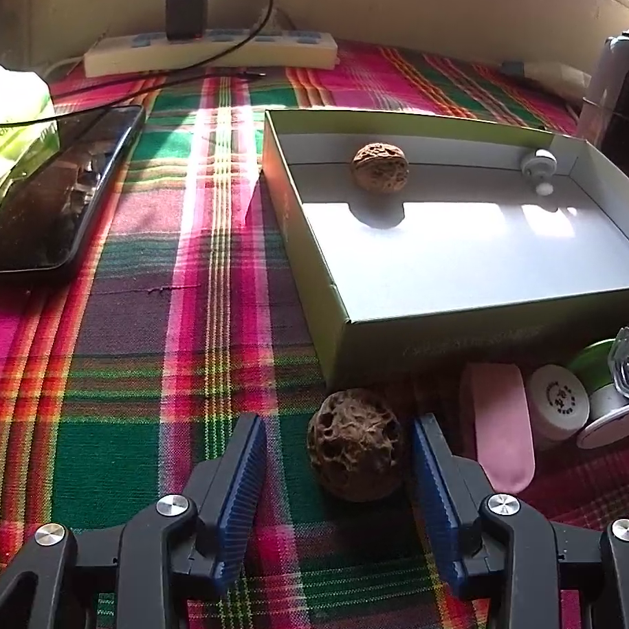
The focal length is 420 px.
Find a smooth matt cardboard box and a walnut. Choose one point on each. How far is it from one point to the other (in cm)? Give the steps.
Smooth matt cardboard box: at (473, 330), depth ≈ 13.6 cm
Walnut: at (355, 443), depth ≈ 10.7 cm
Gap across the image ≈ 5.0 cm
Depth gap = 13.6 − 10.7 = 2.9 cm
Straight-line distance = √(gap across the image² + depth gap²) = √(5.0² + 2.9²) = 5.8 cm
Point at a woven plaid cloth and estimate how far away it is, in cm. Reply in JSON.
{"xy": [170, 330], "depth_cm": 15.1}
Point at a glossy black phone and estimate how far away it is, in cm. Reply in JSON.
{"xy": [51, 207], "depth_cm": 17.3}
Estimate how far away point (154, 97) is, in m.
0.290
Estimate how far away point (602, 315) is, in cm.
15.8
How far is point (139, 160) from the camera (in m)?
0.222
